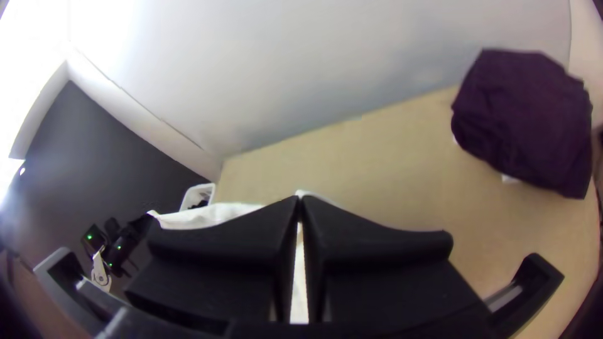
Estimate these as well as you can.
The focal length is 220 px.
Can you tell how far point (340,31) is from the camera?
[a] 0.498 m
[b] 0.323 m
a
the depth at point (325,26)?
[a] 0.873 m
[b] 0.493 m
b
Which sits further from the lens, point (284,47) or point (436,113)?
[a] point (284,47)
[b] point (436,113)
a
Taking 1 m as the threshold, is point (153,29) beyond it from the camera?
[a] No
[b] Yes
a
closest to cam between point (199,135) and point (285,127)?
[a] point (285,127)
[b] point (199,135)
a
